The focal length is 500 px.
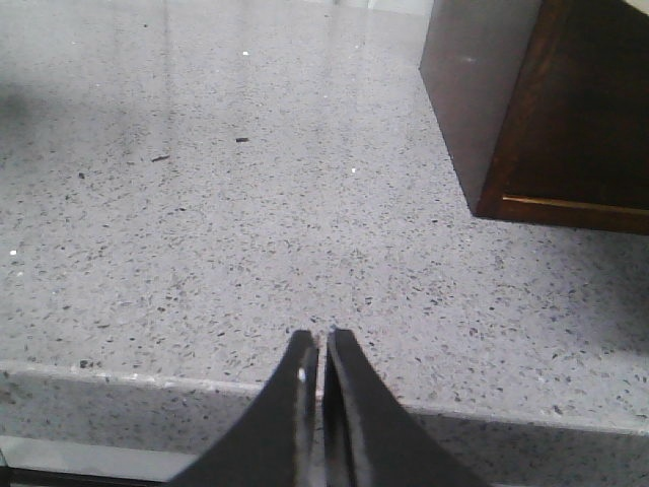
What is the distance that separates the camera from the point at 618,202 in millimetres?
254

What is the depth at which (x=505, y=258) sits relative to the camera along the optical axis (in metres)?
0.24

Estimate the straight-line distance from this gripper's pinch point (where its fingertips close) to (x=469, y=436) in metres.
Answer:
0.08

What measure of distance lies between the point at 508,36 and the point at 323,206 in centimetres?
12.1

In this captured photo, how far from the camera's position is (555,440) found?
16.8 cm

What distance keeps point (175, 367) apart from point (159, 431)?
2.5 centimetres

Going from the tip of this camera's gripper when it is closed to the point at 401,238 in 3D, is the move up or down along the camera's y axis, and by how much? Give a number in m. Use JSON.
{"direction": "up", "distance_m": 0.025}

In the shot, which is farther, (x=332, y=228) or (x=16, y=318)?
(x=332, y=228)

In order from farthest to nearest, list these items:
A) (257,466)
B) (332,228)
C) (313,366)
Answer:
1. (332,228)
2. (313,366)
3. (257,466)

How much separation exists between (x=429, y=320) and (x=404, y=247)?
0.157ft

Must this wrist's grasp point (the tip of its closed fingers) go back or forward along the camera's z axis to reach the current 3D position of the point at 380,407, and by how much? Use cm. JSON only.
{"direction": "back", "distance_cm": 3.6}

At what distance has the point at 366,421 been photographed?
3.02 inches

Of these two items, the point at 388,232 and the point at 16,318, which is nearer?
the point at 16,318

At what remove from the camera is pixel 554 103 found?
0.23 m

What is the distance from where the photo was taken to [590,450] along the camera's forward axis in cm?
17.0

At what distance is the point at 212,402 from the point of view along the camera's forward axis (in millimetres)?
167

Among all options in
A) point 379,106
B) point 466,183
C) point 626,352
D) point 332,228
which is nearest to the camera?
point 626,352

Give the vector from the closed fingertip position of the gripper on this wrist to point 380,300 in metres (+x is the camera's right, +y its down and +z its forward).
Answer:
(0.023, -0.001, 0.090)

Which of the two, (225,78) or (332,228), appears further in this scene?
(225,78)

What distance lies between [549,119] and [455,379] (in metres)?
0.13

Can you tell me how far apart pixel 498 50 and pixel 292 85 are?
194 mm

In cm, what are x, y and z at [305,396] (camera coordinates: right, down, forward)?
(-0.3, 2.9, 8.4)

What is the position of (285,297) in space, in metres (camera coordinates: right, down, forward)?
(-0.016, 0.030, 0.202)

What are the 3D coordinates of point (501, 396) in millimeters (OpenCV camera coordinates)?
(61, 59, 173)

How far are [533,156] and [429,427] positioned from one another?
141mm

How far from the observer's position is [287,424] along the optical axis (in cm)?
7.5

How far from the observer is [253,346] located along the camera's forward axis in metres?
0.18
